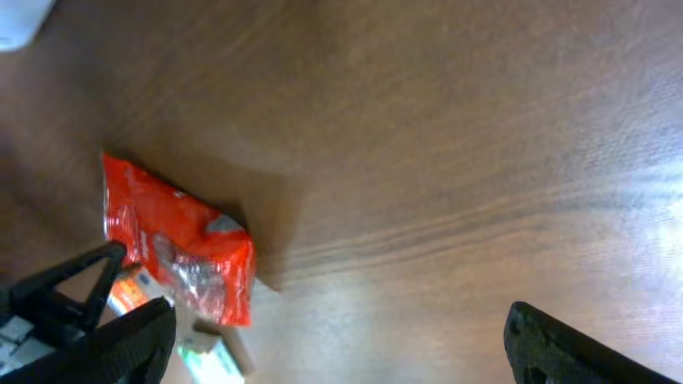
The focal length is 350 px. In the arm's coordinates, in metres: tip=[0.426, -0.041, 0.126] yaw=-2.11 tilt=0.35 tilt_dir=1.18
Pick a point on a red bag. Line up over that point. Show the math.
Red bag: pixel (188, 243)
Spot straight below the gripper: (415, 154)
Offset right in the picture ~ -0.166 m
Offset up in the picture ~ -0.090 m
Picture right, in the arm's axes = (cos(yaw), sin(yaw)) = (cos(-2.11), sin(-2.11)) = (-0.513, -0.858)
Picture up, in the arm's axes = (-sin(yaw), cos(yaw)) = (0.858, -0.513)
Move = offset right * picture right + offset up * picture up = -0.166 * (-0.513, -0.858) + (-0.090) * (0.858, -0.513) = (0.008, 0.189) m
Target = tip + move = (0.426, -0.041) + (0.008, 0.189) = (0.434, 0.148) m
Distance to move = sqrt(0.008**2 + 0.189**2) = 0.189 m
Lined up before moving (within 0.02 m)? 0.189 >= 0.02, so no
